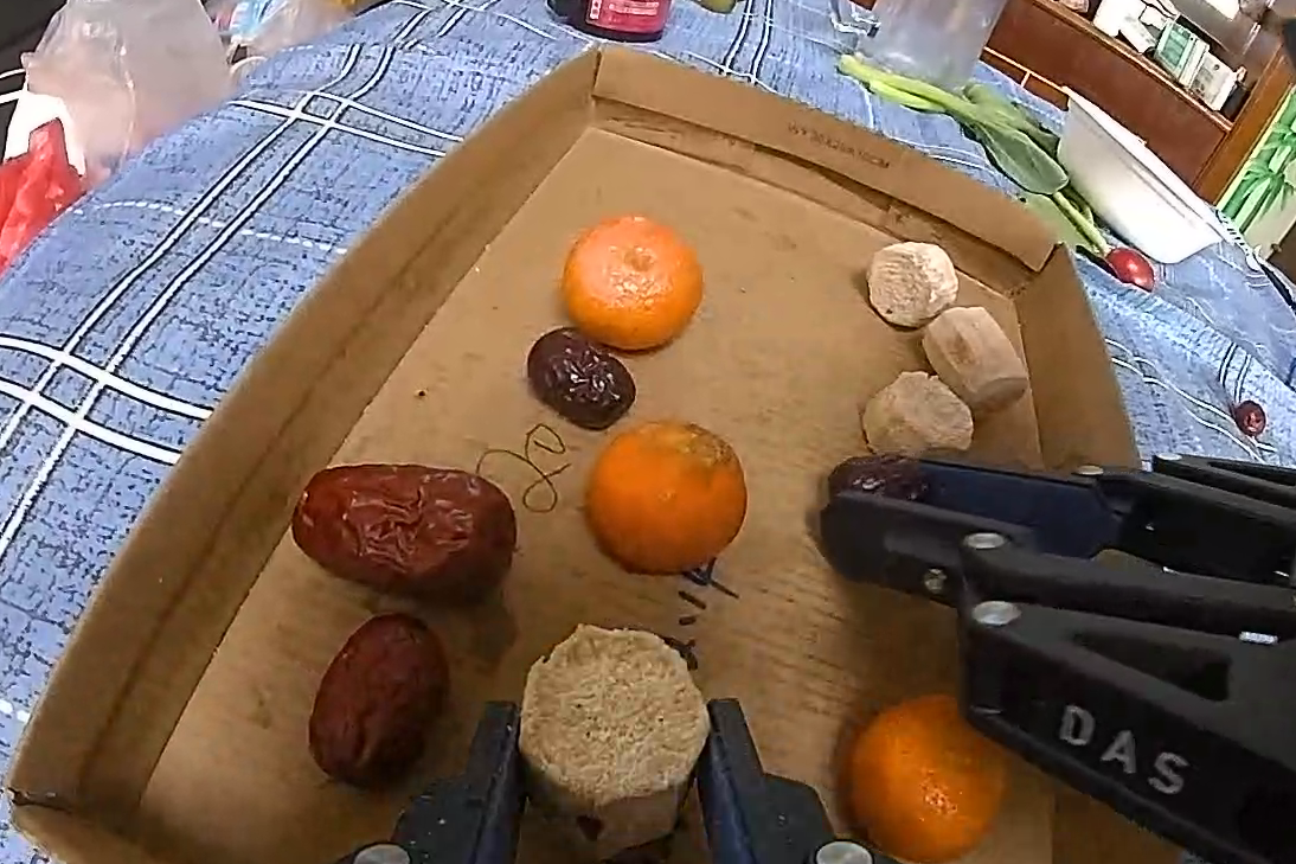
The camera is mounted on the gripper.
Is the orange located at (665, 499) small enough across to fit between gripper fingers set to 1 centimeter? no
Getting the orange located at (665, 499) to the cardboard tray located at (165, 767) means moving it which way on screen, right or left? left
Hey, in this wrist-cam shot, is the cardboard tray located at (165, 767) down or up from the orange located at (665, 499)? down
